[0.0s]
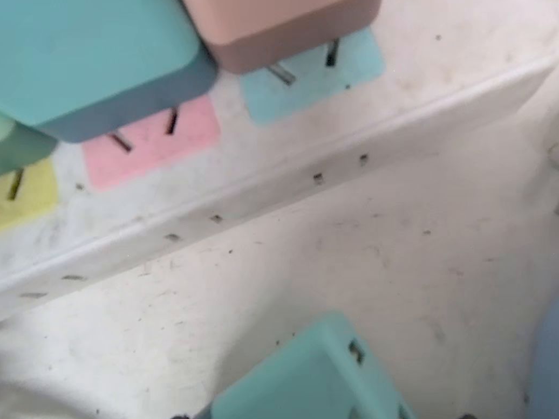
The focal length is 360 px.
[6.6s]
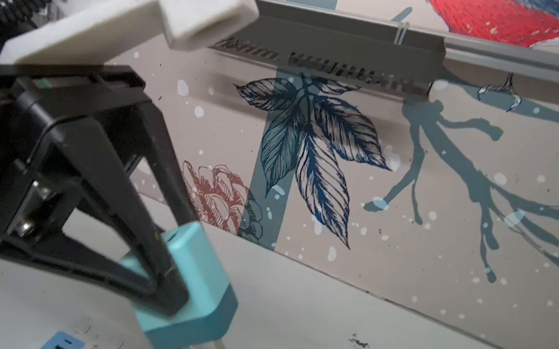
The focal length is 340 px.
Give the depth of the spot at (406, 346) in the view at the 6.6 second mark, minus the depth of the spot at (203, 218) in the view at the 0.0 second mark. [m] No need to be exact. 0.45
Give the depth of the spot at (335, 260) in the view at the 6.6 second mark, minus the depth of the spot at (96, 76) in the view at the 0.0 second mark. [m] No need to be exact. 0.63
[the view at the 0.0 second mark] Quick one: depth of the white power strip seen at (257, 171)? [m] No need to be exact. 0.09
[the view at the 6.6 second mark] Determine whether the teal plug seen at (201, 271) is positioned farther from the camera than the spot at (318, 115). no
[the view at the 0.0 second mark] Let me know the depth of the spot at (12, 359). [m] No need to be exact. 0.12
